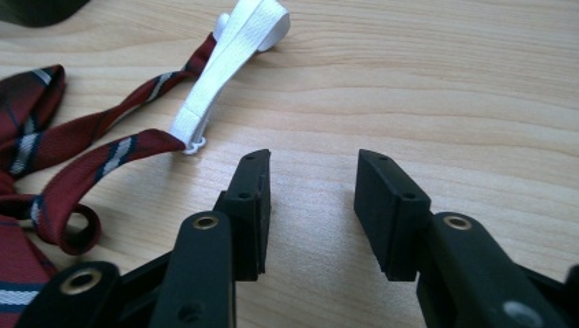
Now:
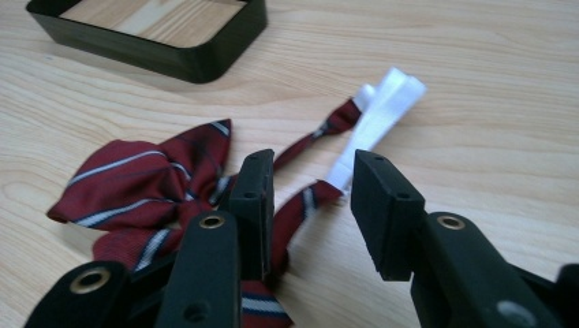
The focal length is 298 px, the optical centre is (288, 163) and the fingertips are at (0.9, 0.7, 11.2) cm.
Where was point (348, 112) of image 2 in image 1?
[207, 51]
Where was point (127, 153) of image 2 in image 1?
out of view
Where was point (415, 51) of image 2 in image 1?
out of view
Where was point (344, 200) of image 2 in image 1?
[197, 156]
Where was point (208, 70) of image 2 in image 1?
[49, 11]
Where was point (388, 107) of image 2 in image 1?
[244, 36]
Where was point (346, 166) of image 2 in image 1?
[193, 112]
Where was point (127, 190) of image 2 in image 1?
out of view
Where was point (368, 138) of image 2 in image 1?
[218, 77]
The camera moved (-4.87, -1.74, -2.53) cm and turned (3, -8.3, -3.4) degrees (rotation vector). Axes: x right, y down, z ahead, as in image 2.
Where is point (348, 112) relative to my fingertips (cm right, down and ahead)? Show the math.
In image 1: (207, 51)
Lens distortion: small
With the camera's turn undone = (207, 51) rotated by (-3, 8.3, 3.4) degrees = (259, 68)
Shift in x = 259 - 348 = -89 px
Pixels from centre = 259 - 288 = -29 px
Depth = (focal length * move right - pixels from centre * move ahead) / shift = (298 * (-4.87) - (-29) * (-2.53)) / (-89) = (-1451.26 - 73.37) / (-89) = -1524.63 / (-89) = 17.1 cm
Right of the camera = (x - centre x) * depth / focal length = (348 - 288) * 17.1 / 298 = 3.4 cm
Down from the camera = (y - centre y) * depth / focal length = (112 - 163) * 17.1 / 298 = -2.9 cm
Offset = (right, down, depth) - fingertips = (3.4, -2.9, 17.1) - (0.9, 0.7, 11.2) = (2.5, -3.6, 5.9) cm
Would the fingertips close on that exact spot? no
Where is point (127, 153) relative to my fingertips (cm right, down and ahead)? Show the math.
In image 1: out of view, so can't triangulate
Estimated depth ~ 16.8 cm
Right of the camera = (x - centre x) * depth / focal length = (127 - 288) * 16.8 / 298 = -9.1 cm
Down from the camera = (y - centre y) * depth / focal length = (153 - 163) * 16.8 / 298 = -0.6 cm
Offset = (right, down, depth) - fingertips = (-9.1, -0.6, 16.8) - (0.9, 0.7, 11.2) = (-10.0, -1.3, 5.6) cm
Would the fingertips close on that exact spot? no
